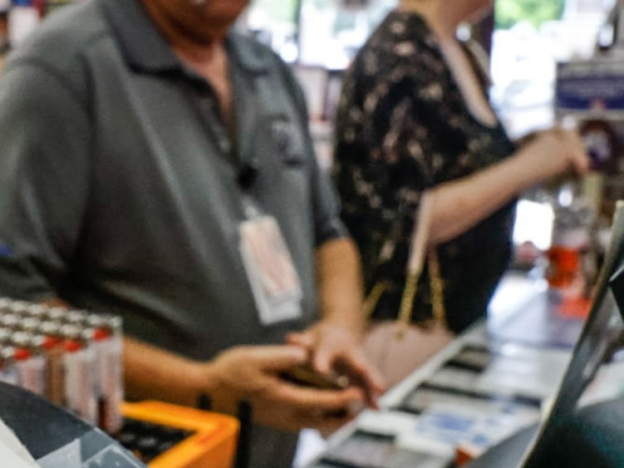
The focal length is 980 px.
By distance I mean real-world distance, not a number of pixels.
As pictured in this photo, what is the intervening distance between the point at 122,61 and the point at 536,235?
316 centimetres

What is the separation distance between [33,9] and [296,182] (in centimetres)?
591

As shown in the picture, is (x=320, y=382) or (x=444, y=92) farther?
(x=444, y=92)

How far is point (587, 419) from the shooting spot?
76cm

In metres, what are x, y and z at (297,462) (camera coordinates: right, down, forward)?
(-0.04, 0.54, 2.31)

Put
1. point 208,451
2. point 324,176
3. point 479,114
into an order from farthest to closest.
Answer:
point 479,114
point 324,176
point 208,451

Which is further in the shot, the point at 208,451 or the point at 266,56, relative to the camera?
the point at 266,56

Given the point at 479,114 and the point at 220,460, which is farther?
the point at 479,114

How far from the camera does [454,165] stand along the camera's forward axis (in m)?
2.48

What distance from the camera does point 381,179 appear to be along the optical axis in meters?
2.46

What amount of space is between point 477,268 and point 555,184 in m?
0.36

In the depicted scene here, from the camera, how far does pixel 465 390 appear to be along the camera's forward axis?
2.08 m

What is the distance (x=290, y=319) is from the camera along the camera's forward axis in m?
1.80

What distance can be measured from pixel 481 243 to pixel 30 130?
1.47 m

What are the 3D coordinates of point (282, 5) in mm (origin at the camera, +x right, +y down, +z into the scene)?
(-220, -1634, 7082)

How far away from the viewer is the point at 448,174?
2480 mm

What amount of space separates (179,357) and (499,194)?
116cm

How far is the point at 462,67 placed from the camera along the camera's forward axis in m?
2.63

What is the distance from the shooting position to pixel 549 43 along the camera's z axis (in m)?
6.38

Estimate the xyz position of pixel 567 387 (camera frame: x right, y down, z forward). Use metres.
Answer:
(0.15, 0.09, 0.59)

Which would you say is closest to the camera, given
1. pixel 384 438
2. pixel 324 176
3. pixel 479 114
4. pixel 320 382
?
pixel 320 382

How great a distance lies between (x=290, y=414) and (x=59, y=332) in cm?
51

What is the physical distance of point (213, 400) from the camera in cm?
146
